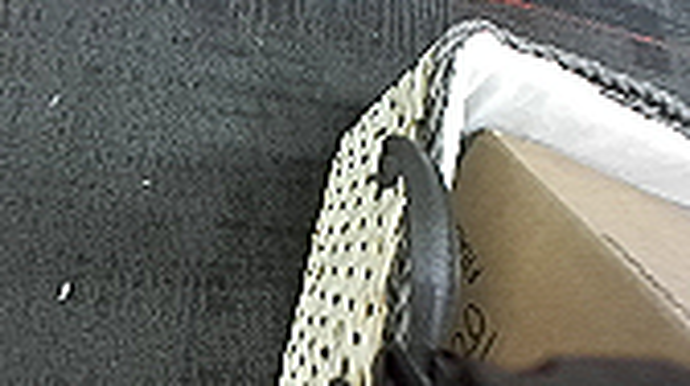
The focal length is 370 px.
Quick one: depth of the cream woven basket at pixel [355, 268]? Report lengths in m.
0.211 metres
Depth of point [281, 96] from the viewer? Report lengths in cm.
33.9 centimetres
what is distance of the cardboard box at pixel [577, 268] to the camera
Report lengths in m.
0.156 metres
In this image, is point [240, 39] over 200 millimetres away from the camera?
Yep
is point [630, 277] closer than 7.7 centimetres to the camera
Nope
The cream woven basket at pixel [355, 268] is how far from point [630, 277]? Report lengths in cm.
12.5 centimetres
